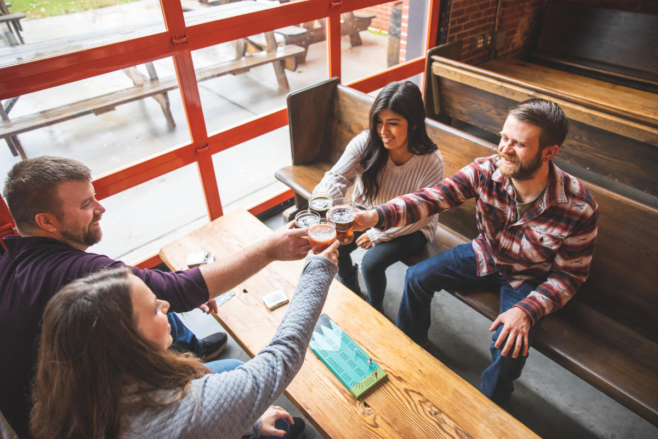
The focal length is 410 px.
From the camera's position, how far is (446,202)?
6.95 feet

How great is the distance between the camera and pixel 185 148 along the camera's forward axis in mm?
2787

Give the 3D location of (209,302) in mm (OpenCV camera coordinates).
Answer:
(-551, 384, 1903)

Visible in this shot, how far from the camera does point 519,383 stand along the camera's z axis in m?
2.29

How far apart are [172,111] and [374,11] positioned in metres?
2.47

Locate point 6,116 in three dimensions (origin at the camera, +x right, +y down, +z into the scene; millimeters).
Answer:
(-1787, -573, 2285)

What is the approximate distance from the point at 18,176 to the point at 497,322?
205cm

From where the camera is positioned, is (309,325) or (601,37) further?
(601,37)

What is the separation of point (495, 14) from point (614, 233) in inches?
128

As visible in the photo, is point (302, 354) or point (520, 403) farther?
point (520, 403)

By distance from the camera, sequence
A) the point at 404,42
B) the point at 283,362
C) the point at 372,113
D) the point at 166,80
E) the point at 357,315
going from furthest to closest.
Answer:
1. the point at 404,42
2. the point at 166,80
3. the point at 372,113
4. the point at 357,315
5. the point at 283,362

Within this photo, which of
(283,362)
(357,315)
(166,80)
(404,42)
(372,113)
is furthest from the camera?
(404,42)

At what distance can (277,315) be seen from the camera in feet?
6.17

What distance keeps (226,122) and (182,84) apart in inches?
55.2

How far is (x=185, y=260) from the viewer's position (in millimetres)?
2221

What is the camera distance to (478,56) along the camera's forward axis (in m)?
4.36

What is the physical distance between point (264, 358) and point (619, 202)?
1714 millimetres

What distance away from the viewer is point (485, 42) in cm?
432

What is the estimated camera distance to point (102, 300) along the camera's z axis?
0.98 m

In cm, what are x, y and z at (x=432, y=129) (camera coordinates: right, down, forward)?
(64, -55, 252)

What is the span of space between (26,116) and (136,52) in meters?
0.78

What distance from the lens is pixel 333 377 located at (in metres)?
1.61

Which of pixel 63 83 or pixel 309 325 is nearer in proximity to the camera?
pixel 309 325
